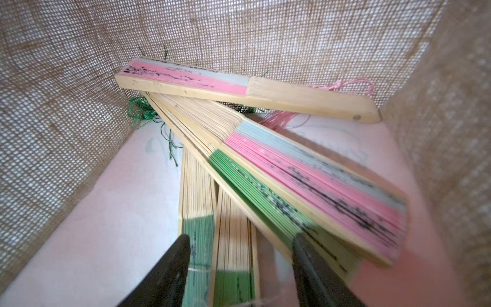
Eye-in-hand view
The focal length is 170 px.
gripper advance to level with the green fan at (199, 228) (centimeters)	1.7
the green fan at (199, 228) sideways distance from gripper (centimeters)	left 2.8
